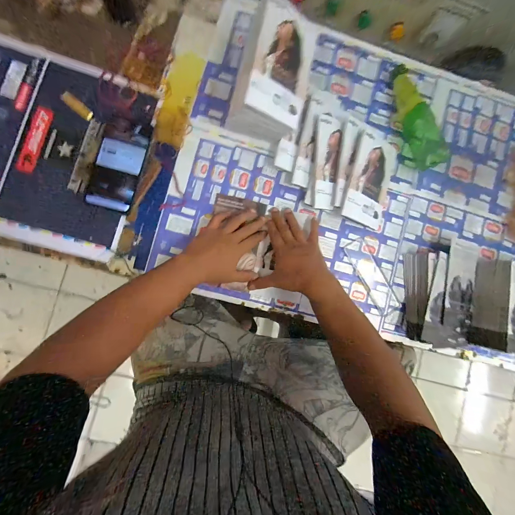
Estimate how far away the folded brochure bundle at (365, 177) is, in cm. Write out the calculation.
Edge pixels: (378, 131), (355, 222)
Actual size ≈ 18.8 cm
Size in pixels = √((378 - 355)² + (222 - 131)²) = 94 px
Focal length ≈ 240 px
Distance from the camera = focal length × actual size / size in pixels = 240 × 18.8 / 94 = 48.0 cm
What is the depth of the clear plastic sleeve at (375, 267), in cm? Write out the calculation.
Edge pixels: (359, 236), (399, 306)
Actual size ≈ 16.4 cm
Size in pixels = √((399 - 359)² + (306 - 236)²) = 81 px
Distance from the camera = focal length × actual size / size in pixels = 240 × 16.4 / 81 = 48.6 cm
